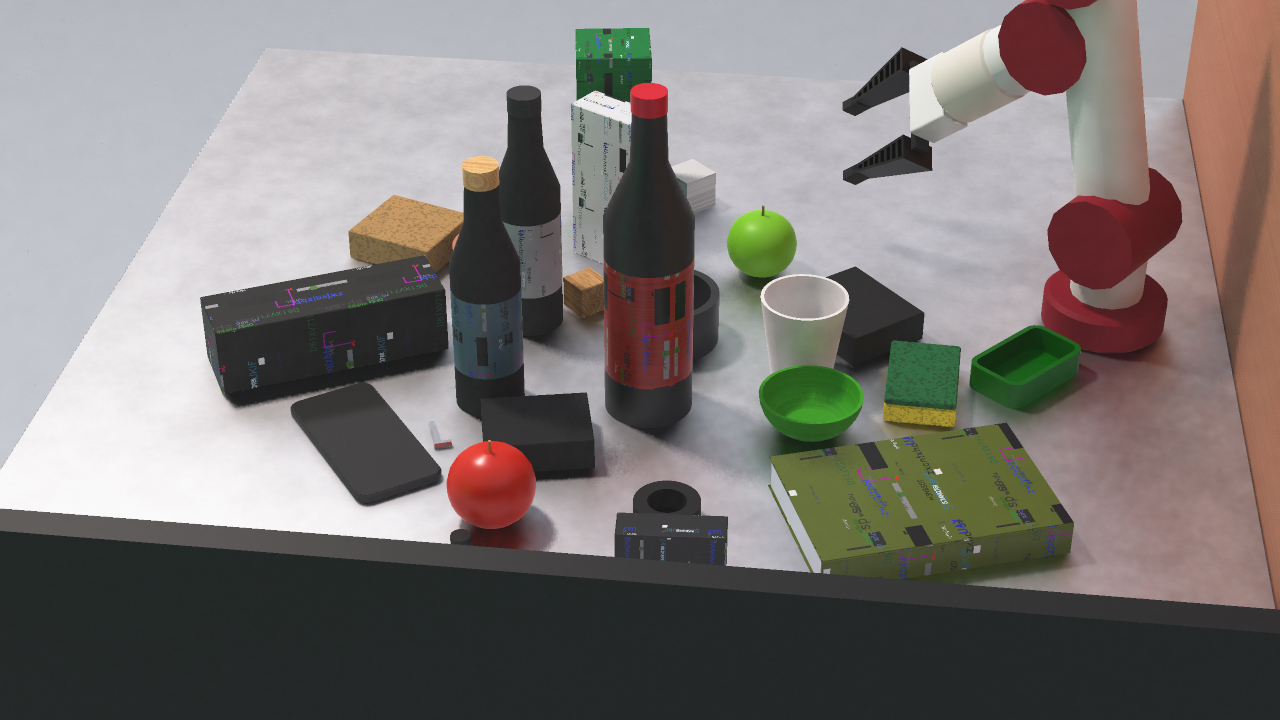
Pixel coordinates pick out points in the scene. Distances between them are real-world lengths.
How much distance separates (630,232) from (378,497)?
0.298 meters

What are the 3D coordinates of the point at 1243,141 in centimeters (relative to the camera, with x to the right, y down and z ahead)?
(55.0, -19.9, 199.0)

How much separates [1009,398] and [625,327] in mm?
345

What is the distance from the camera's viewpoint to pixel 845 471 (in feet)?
5.813

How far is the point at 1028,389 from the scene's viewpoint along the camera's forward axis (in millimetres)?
1896

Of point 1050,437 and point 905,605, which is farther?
point 1050,437

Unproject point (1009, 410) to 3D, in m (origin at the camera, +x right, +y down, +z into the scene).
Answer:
(0.321, 0.044, 1.897)

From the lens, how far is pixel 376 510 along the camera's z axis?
1777 mm

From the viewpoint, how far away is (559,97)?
2406mm

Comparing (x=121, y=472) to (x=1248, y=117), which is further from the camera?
(x=1248, y=117)

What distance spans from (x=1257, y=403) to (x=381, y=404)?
74.2 cm

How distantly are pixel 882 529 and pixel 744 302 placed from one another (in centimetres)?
39.7

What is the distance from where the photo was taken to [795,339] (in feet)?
6.184

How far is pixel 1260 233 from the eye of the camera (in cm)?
186.8

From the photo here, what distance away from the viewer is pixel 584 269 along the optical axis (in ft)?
6.683

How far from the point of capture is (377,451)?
1831mm

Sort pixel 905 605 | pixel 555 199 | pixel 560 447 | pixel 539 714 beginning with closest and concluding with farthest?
1. pixel 905 605
2. pixel 539 714
3. pixel 560 447
4. pixel 555 199
